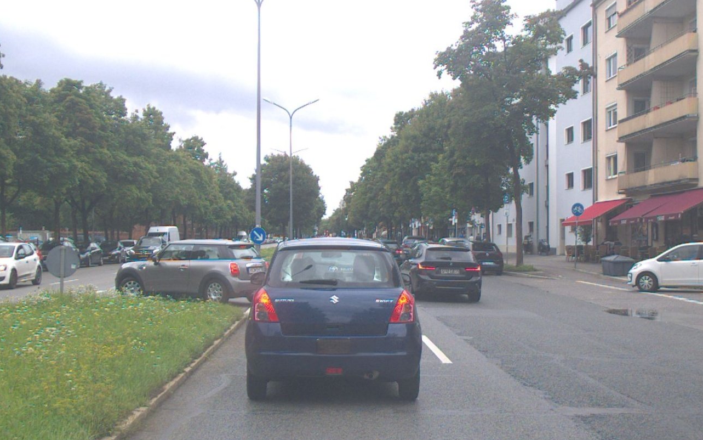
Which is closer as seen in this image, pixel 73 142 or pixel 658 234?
pixel 658 234

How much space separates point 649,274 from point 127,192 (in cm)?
4258

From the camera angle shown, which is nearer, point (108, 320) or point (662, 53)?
point (108, 320)

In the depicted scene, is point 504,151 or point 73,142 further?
point 73,142

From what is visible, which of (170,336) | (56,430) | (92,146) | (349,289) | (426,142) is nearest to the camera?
(56,430)

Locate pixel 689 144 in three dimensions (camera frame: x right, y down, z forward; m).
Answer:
(16.53, -3.50, 43.21)

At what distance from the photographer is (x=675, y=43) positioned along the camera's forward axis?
40.7 m

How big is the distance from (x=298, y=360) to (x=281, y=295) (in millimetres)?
580

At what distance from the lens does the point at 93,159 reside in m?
55.2

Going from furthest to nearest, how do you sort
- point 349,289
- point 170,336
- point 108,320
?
point 108,320 > point 170,336 > point 349,289

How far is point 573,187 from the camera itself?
57.9 metres

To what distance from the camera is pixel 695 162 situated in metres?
39.3

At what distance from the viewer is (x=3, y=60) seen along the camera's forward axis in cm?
3883

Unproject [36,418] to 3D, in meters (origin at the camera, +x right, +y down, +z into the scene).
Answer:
(-2.27, 1.37, 6.38)

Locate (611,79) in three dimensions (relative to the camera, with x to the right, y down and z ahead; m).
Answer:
(15.00, -7.72, 51.02)

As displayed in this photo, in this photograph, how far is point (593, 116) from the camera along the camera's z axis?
54.4 m

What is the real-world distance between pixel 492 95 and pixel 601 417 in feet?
114

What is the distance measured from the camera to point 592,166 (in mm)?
54720

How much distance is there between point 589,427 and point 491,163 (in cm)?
4116

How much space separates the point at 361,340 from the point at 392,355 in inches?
12.5

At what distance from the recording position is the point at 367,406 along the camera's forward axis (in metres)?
8.14

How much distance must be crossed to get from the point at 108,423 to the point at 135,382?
1.34 meters

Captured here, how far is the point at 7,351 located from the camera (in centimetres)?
911
